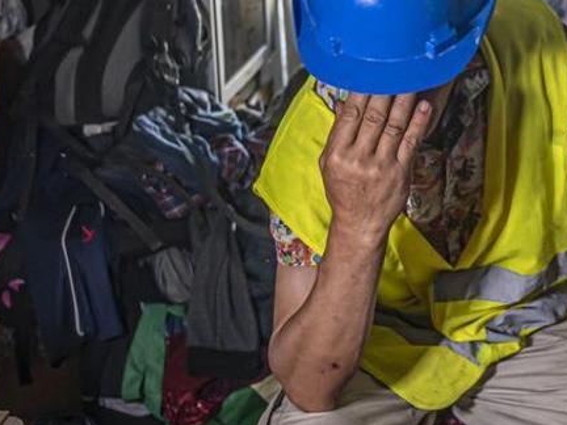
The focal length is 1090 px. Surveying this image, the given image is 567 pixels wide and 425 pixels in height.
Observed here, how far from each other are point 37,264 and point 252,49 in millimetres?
1868

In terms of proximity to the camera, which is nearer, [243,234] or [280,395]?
[280,395]

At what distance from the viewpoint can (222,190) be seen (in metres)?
2.36

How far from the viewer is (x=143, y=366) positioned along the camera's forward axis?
2.27 metres

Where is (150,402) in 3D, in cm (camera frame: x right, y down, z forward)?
(-27, 38, 226)

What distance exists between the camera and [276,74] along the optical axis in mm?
4468

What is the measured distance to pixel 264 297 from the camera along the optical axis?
221 cm

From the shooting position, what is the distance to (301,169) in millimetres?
1419

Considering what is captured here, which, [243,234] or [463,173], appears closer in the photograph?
[463,173]

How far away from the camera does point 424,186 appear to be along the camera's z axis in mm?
1493

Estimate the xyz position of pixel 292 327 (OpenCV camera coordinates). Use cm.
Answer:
(1, 14, 136)

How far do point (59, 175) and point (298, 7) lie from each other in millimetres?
1052

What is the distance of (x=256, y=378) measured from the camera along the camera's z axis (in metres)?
2.21

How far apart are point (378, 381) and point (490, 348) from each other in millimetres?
165

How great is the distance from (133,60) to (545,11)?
1.20 metres

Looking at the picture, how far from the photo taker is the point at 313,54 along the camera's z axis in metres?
1.32

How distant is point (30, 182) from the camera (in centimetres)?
230

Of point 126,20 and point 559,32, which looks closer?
point 559,32

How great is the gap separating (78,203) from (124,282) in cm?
19

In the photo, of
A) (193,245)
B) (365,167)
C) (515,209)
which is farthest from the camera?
(193,245)

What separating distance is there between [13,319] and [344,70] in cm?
129

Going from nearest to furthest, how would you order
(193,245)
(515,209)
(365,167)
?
(365,167) → (515,209) → (193,245)

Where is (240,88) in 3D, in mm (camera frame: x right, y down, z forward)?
(-140, -420, 3740)
